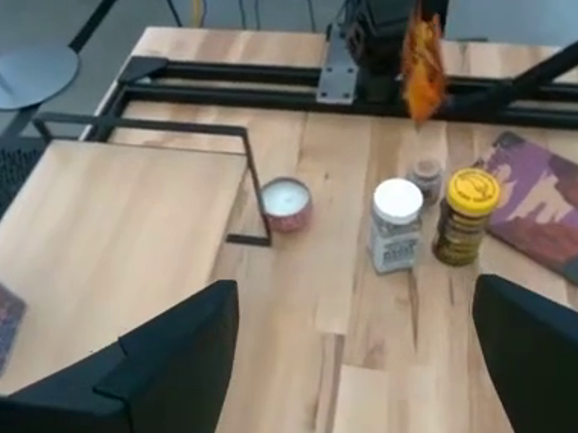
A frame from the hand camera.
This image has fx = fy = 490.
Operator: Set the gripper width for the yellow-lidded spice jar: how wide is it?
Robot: About 4 cm.
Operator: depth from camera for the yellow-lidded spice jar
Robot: Maybe 45 cm.
